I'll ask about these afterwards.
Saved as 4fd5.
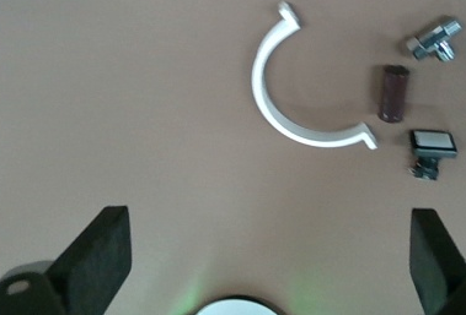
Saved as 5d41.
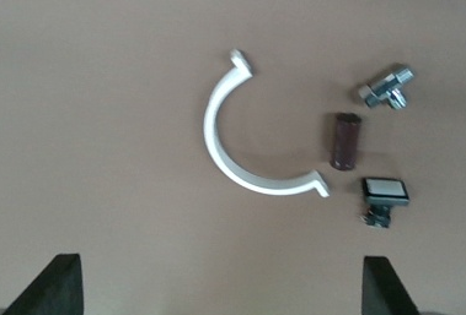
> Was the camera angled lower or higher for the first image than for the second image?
Lower.
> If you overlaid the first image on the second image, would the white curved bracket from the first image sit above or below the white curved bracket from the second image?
Above.
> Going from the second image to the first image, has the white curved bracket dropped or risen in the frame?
Risen.
